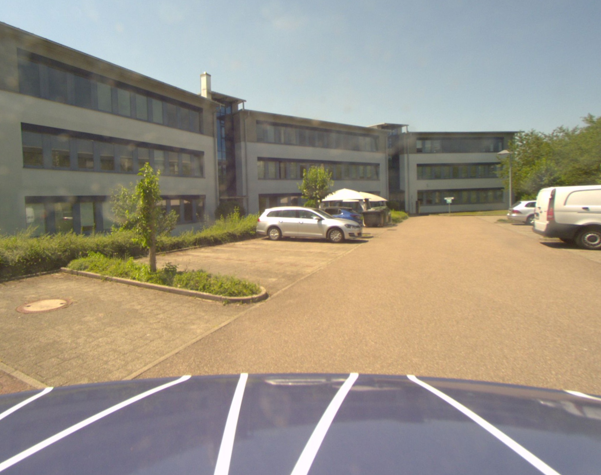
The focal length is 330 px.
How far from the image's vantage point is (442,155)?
1690 inches

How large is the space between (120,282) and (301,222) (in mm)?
8522

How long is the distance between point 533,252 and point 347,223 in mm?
5687

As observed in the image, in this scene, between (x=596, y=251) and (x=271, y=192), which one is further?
(x=271, y=192)

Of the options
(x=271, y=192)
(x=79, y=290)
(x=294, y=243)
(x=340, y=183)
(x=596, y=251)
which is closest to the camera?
(x=79, y=290)

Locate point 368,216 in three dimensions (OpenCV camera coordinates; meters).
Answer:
(4.17, -1.43, 22.17)

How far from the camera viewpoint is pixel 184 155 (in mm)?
22053

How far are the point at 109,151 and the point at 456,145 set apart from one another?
40.7m

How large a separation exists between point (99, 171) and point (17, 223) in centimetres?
472

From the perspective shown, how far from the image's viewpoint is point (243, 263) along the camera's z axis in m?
9.52

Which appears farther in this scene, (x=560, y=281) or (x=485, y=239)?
(x=485, y=239)

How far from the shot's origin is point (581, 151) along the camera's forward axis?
28.4 meters

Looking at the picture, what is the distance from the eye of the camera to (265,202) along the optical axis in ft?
103

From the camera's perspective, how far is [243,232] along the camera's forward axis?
48.2 ft

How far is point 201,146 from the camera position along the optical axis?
2242cm

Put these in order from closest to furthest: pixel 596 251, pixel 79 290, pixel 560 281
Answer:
pixel 79 290 < pixel 560 281 < pixel 596 251

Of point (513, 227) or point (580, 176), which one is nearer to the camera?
point (513, 227)

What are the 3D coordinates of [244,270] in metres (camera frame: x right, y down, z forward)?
(-1.53, 0.86, 8.51)

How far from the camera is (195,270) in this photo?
27.0 feet

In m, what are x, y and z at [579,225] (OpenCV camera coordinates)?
(7.87, -0.41, 10.99)

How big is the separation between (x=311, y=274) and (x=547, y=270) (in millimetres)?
5429

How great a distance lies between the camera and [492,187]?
1795 inches

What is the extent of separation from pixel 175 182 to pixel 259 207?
8.98 metres
